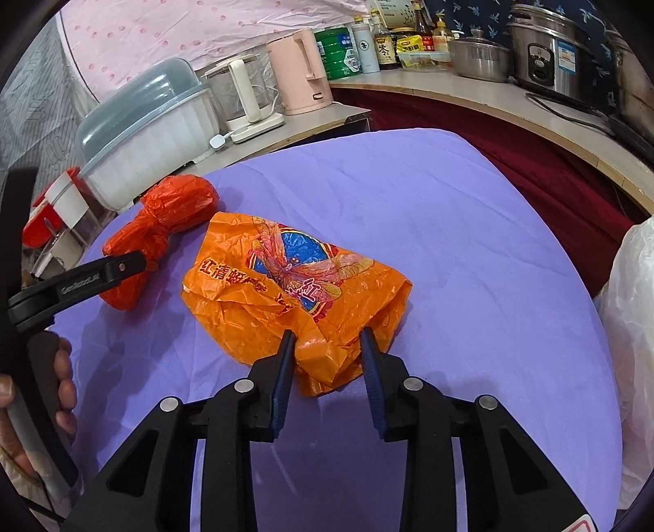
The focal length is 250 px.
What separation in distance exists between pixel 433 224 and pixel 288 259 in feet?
0.349

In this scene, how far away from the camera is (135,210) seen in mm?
348

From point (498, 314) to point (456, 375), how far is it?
4.5cm

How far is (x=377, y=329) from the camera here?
0.120 metres

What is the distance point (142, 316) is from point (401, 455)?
0.221 meters

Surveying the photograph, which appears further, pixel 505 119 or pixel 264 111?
pixel 264 111

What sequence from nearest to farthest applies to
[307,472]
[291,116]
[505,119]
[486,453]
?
1. [486,453]
2. [307,472]
3. [505,119]
4. [291,116]

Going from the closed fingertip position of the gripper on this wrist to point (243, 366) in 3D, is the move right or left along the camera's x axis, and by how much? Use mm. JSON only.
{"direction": "left", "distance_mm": 51}

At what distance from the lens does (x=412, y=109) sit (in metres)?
0.460

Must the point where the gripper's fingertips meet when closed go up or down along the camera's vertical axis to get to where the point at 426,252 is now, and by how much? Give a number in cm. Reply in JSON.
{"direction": "up", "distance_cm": 5.1}

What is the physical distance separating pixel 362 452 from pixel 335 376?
0.039 metres

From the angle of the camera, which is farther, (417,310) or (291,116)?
(291,116)

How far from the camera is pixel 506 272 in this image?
0.133 m

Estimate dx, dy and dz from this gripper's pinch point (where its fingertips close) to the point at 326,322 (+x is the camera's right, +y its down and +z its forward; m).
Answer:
(-0.002, -0.013, -0.008)

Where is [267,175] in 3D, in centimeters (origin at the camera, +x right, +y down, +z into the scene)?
(-7.2, -11.7, 27.8)

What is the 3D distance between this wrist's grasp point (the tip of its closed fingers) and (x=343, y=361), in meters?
0.023

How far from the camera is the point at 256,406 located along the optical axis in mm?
70

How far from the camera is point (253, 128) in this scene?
1.670 feet

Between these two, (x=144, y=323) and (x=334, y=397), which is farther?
(x=144, y=323)

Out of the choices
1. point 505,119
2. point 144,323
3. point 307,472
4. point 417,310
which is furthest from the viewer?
point 505,119

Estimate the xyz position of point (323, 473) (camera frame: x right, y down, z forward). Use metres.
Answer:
(-0.002, 0.090, 0.089)

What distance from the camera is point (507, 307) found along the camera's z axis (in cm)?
11.9

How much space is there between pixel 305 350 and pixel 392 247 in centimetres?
9.4

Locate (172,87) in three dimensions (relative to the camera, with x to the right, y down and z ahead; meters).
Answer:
(-0.378, -0.451, 0.395)

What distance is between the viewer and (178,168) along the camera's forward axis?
0.525 metres

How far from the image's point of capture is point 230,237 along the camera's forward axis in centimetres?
16.3

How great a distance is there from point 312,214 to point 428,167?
0.415 feet
